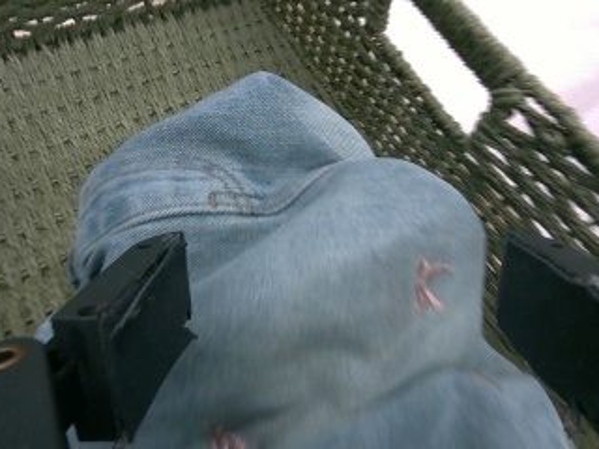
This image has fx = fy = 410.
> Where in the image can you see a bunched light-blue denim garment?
(309,281)
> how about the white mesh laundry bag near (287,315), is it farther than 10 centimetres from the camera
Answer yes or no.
not in the image
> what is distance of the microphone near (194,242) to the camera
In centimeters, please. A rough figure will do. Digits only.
no microphone in this image
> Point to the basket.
(0,188)
